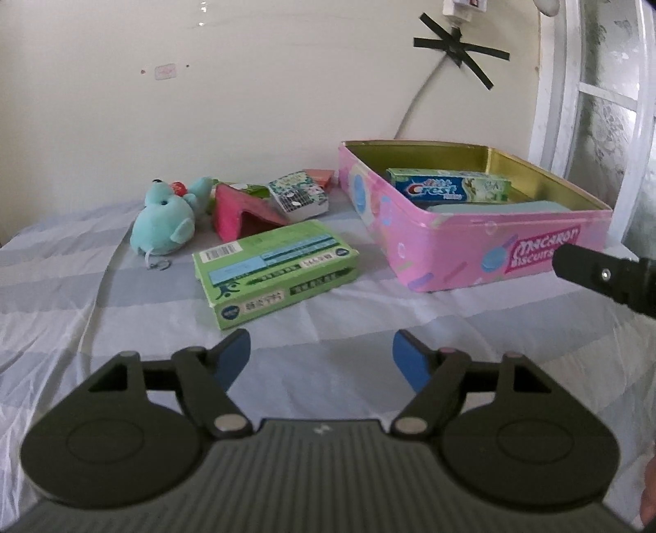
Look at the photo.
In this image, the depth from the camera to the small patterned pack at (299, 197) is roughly 362 mm.
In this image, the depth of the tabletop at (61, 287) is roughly 260 mm.
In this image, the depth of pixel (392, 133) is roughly 510 mm.
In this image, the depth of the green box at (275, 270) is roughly 234 mm.
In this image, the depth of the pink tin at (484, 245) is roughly 230 mm.
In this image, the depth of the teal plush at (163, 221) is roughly 284 mm.
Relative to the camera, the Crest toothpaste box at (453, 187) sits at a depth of 404 mm.
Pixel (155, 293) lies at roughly 255 mm from the camera.
